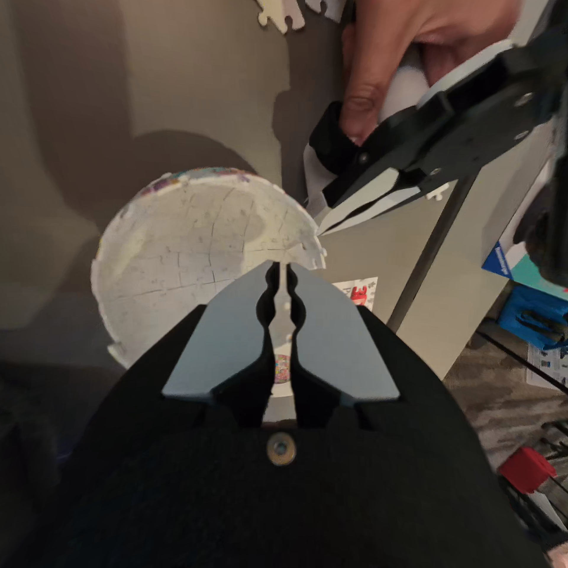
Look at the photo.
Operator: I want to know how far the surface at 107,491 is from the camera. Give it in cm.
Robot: Close to 4.3 cm.
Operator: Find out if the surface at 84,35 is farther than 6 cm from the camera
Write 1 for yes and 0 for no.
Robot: 1
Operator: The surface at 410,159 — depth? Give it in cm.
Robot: 12.4 cm from the camera.
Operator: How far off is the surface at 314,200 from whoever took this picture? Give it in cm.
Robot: 16.6 cm from the camera.
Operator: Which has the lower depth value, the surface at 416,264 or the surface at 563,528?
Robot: It's the surface at 416,264.
